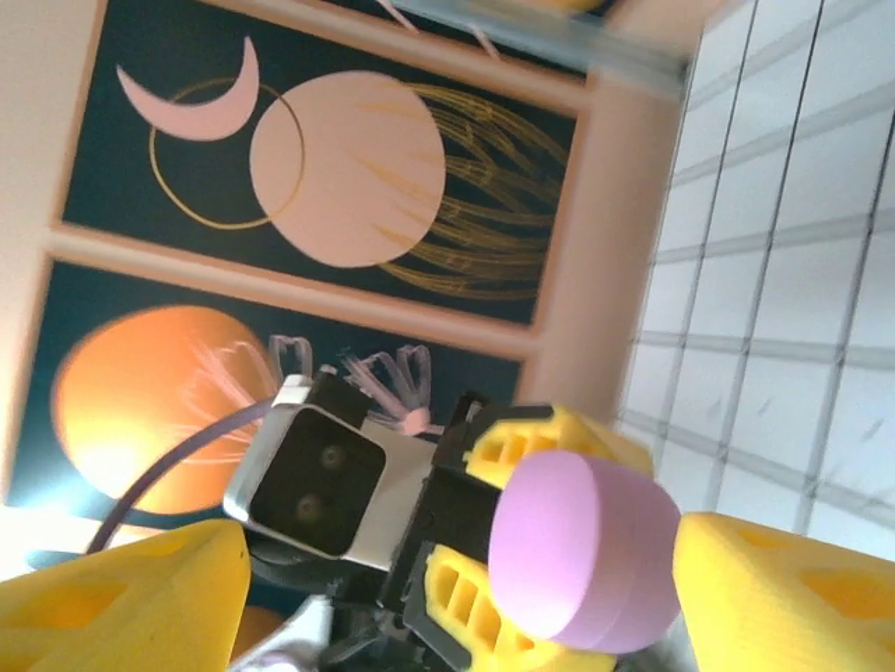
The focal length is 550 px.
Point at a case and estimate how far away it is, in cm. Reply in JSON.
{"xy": [588, 552], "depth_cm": 10.6}
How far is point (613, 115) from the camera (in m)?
0.778
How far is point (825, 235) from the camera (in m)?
0.446
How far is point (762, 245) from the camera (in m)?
0.514
